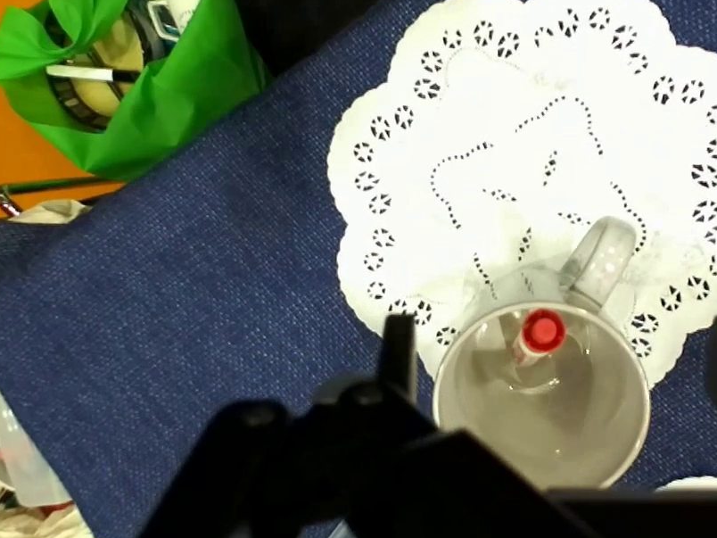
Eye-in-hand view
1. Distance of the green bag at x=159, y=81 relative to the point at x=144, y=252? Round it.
22in.
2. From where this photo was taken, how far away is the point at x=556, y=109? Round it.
14in.
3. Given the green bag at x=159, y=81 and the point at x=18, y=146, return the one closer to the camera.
The green bag at x=159, y=81.
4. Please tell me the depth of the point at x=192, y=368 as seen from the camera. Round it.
17in.
